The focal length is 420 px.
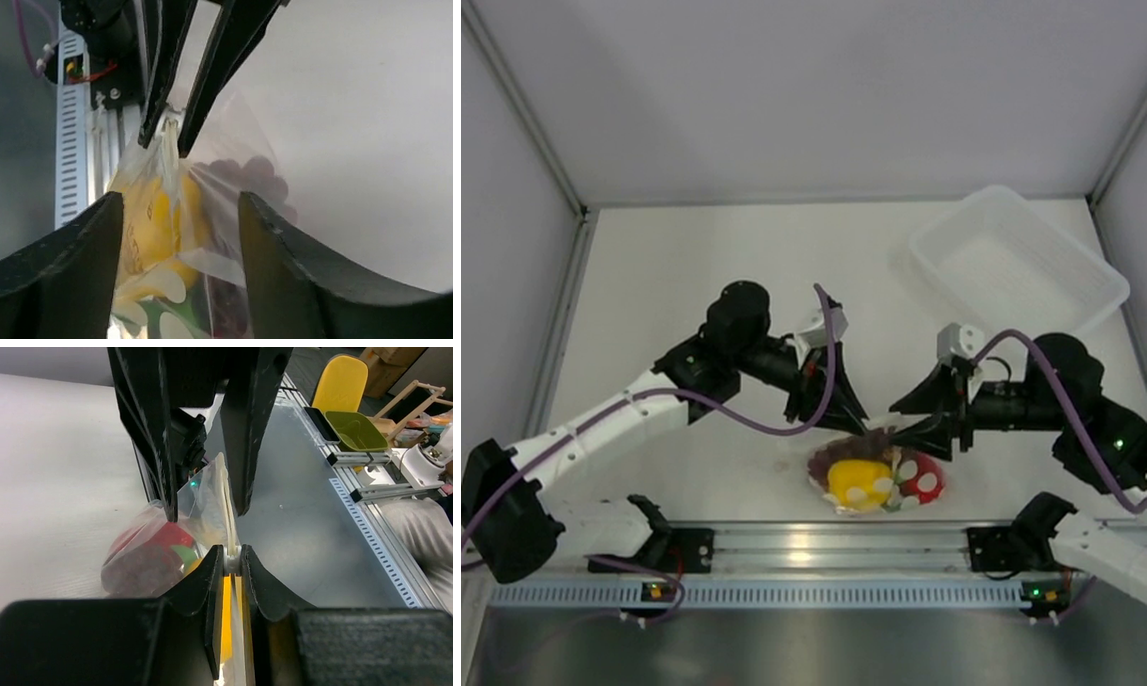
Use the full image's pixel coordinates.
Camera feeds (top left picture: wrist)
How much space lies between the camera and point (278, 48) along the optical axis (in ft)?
1.75

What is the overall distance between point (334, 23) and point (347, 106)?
129 mm

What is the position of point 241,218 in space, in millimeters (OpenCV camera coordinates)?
(5, 17, 147)

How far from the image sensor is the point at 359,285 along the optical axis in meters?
0.08

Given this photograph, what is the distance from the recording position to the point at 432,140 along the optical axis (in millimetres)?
456

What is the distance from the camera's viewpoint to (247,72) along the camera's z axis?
52.2 cm

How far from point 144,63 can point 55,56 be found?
146mm

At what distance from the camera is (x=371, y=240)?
418 millimetres

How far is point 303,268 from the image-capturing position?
0.09 metres

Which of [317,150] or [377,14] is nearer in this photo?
[317,150]

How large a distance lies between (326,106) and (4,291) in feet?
1.51

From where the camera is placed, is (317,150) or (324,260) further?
(317,150)

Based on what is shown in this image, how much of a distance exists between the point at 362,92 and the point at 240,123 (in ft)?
0.48

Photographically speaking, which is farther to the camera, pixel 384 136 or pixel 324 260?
pixel 384 136

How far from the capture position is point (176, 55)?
0.14 metres

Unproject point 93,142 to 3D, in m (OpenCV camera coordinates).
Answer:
(-0.164, -0.033, 0.502)

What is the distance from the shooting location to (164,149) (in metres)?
0.16
